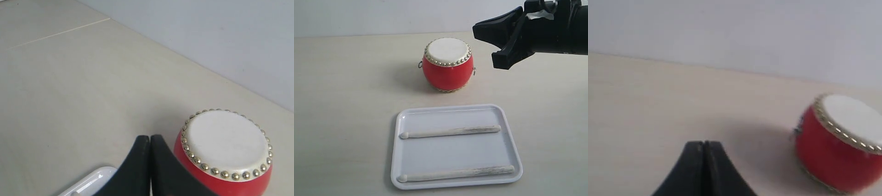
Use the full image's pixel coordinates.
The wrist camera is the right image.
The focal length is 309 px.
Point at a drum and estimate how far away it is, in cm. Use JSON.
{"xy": [843, 148], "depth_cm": 43.0}
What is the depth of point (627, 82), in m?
0.583
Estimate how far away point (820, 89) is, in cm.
72.6
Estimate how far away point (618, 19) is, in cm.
60.4
